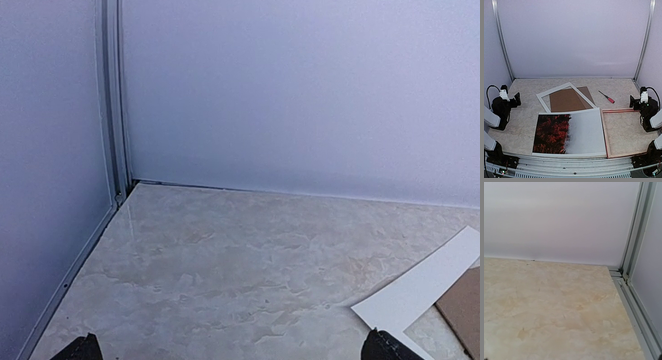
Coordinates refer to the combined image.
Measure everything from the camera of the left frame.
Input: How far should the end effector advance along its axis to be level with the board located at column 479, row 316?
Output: 0.106 metres
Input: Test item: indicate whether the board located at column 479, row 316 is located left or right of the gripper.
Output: right
